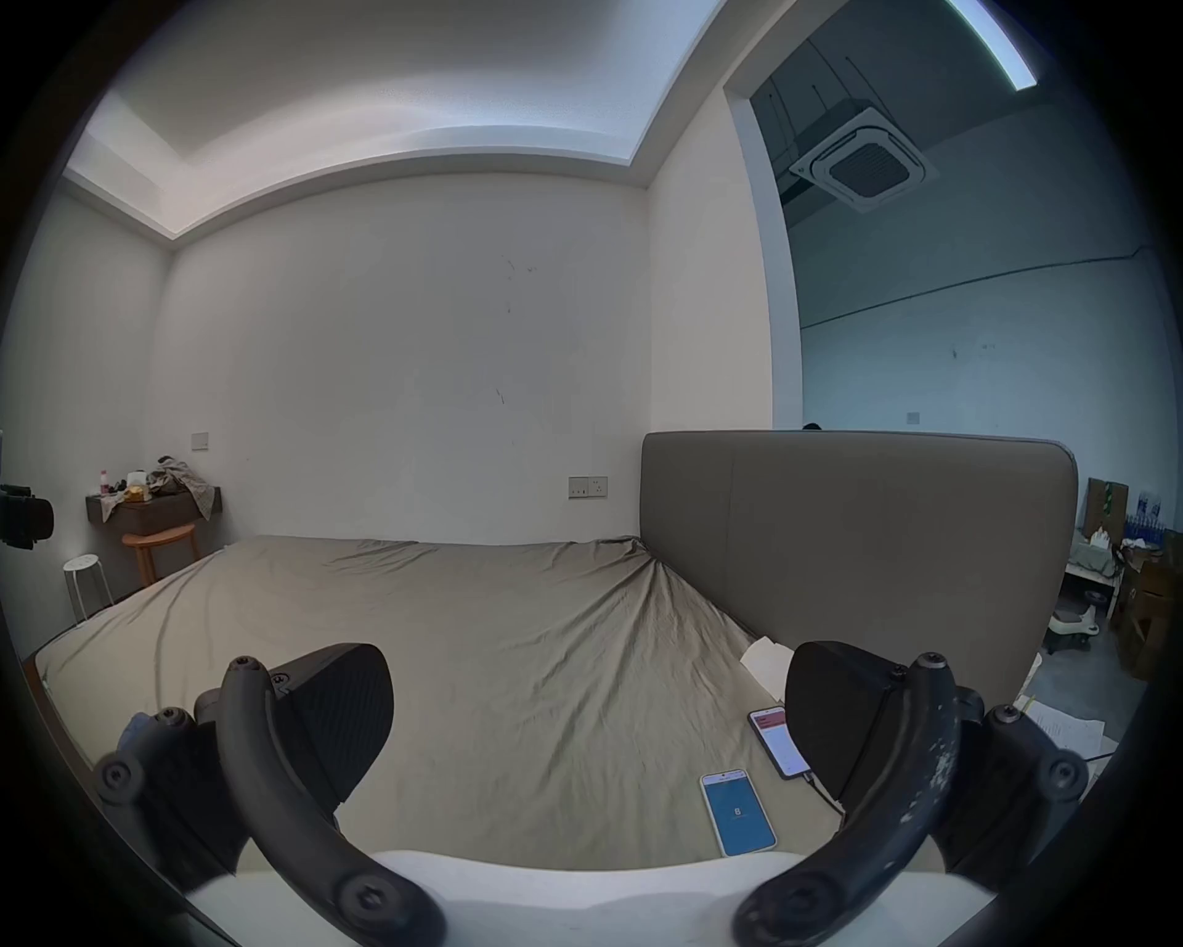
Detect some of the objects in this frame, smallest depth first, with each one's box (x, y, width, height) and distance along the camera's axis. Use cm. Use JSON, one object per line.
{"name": "smartphone with cable", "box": [748, 706, 62, 74], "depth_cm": 45.2}
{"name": "white paper", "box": [741, 637, 53, 66], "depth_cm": 60.0}

